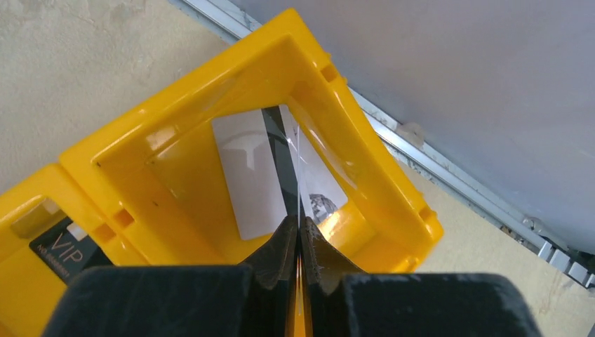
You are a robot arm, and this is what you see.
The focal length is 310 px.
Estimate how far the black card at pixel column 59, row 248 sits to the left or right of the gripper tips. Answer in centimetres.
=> Looks like 14.6 cm to the left.
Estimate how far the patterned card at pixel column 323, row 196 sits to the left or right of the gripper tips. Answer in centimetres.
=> Looks like 1.7 cm to the right.
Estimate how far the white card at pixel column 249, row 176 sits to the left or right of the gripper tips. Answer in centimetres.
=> Looks like 3.6 cm to the left.
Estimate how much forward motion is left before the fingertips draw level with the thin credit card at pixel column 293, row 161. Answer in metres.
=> Looks like 0.077 m.
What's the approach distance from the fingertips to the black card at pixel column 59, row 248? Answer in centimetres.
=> 1.0 cm in the pointing direction.
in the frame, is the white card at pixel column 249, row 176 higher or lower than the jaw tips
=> In the frame, the white card at pixel column 249, row 176 appears higher than the jaw tips.
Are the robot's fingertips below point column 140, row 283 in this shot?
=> No.
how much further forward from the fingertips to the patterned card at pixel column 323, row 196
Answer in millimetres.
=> About 62 mm.
